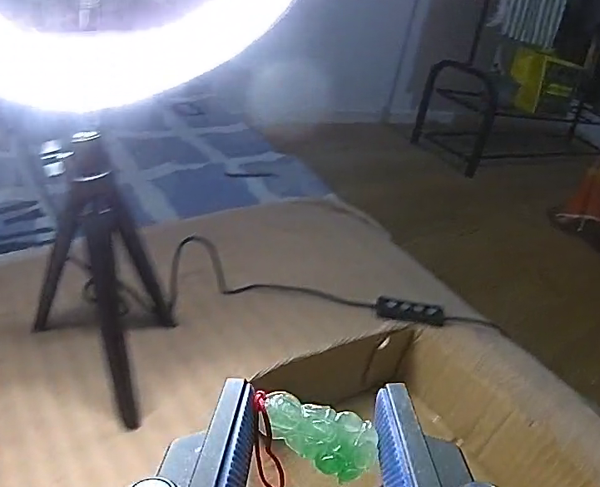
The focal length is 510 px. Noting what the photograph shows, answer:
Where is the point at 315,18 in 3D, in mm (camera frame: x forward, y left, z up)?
(1750, -54, 824)

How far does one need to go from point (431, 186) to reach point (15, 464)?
156.5 centimetres

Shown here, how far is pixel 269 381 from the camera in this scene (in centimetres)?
31.9

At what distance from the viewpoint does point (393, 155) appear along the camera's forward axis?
1.86 metres

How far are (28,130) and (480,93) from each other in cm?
173.4

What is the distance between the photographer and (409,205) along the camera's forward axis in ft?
5.00

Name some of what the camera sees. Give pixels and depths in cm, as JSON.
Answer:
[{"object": "box", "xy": [552, 397], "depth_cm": 43.1}, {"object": "green stone charm", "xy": [324, 434], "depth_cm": 11.5}]

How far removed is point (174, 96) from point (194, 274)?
0.66m

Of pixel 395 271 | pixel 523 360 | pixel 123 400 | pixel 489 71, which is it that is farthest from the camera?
pixel 489 71

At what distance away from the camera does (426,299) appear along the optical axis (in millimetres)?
537

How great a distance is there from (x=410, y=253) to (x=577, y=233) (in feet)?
2.33

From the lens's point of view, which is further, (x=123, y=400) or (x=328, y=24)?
(x=328, y=24)

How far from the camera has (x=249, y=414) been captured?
110 millimetres

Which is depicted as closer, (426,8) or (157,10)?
(157,10)

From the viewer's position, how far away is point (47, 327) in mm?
399

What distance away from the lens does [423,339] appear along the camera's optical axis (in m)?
0.38

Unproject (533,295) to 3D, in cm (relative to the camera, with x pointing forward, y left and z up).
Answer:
(122.1, -60.2, -12.9)

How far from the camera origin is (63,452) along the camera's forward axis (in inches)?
11.87
